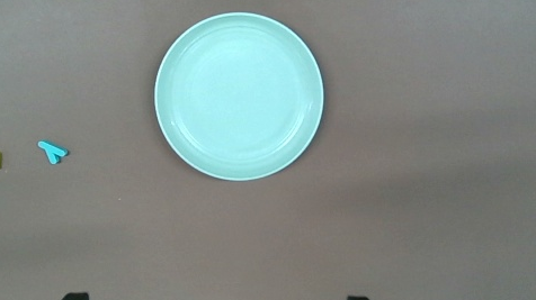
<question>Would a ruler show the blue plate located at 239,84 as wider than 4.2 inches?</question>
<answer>Yes</answer>
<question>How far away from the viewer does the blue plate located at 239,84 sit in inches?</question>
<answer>20.8</answer>
